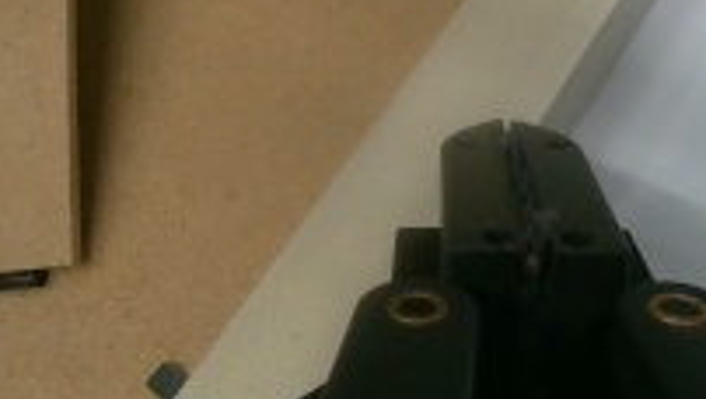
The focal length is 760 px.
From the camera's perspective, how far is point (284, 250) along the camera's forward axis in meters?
0.105

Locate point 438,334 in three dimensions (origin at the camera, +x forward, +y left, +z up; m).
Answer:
(0.068, -0.008, -0.012)

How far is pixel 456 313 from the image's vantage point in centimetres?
7.1

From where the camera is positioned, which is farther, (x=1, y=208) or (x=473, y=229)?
(x=1, y=208)

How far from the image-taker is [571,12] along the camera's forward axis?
0.113 m

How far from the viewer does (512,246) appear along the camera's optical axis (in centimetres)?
7.6

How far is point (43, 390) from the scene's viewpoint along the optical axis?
107 mm

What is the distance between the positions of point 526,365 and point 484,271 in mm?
11

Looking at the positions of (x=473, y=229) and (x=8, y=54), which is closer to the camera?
(x=473, y=229)

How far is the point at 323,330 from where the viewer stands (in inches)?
3.81

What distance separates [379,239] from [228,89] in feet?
0.160

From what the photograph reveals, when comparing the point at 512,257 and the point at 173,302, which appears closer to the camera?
the point at 512,257

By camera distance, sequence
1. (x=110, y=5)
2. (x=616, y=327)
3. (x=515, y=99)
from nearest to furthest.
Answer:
(x=616, y=327)
(x=515, y=99)
(x=110, y=5)

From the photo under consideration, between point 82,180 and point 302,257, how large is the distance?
0.196ft

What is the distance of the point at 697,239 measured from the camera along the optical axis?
4.58 inches

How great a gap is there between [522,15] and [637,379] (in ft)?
0.202

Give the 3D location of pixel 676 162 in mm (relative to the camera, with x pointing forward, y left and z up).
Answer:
(122, -54, 6)

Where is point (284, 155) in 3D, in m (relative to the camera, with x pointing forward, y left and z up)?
(0.122, 0.010, 0.007)

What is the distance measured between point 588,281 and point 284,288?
4.2cm

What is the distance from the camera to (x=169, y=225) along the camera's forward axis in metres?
0.120

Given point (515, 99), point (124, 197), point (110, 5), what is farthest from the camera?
point (110, 5)

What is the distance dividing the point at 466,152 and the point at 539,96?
0.048ft

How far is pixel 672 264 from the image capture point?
11.6 centimetres
